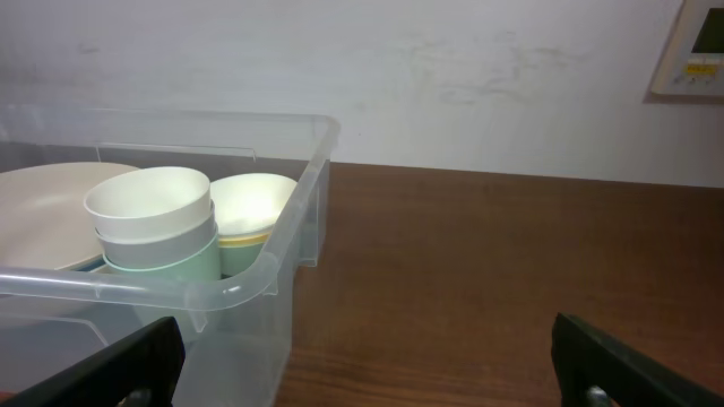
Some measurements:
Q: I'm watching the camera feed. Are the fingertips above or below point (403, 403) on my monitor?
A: above
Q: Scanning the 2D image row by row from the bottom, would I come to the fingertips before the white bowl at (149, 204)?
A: yes
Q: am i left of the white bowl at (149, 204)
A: no
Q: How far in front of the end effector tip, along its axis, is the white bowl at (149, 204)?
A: approx. 6.6 in
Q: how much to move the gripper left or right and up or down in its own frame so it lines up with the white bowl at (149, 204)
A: left by 6.0 in; down by 1.6 in
